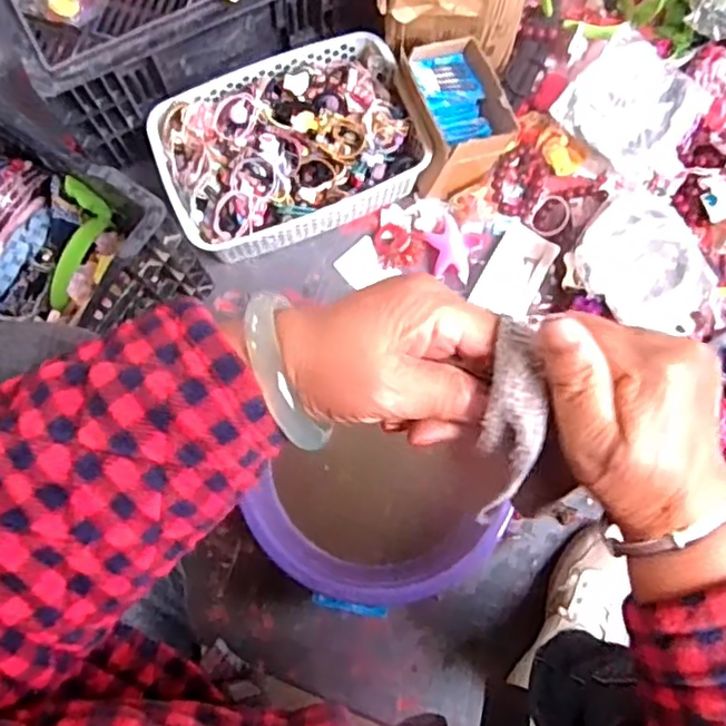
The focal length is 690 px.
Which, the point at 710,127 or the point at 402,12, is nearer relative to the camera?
the point at 402,12

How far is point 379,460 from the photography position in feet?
3.89

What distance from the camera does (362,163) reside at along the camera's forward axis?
2.564 ft

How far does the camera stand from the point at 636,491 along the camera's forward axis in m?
0.27

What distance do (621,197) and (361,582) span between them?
1.736ft

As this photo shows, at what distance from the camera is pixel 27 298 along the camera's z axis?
711 mm

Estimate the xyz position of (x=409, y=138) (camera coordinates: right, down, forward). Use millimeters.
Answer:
(54, -264, 809)

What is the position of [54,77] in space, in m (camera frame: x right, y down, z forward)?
(-0.317, -0.293, 0.705)

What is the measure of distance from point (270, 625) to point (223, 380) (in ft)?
1.93

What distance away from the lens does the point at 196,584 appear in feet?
2.60

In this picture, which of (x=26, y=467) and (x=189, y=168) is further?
(x=189, y=168)

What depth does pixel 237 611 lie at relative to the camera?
0.79m

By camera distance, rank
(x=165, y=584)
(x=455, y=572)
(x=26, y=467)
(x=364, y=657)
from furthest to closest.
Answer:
(x=364, y=657)
(x=455, y=572)
(x=165, y=584)
(x=26, y=467)

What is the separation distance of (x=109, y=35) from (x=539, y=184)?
1.706 feet

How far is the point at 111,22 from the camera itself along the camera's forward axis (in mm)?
709

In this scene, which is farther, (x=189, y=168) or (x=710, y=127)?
(x=710, y=127)

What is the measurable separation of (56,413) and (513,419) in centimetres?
18.5

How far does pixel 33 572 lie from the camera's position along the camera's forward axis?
0.27 m

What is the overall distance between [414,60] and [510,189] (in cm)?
19.0

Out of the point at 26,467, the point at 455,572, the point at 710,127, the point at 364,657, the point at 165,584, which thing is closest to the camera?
the point at 26,467

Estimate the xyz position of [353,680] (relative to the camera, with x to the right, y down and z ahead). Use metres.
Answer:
(-0.011, 0.357, 0.771)

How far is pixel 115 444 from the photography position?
27.7cm

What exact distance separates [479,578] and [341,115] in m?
0.56
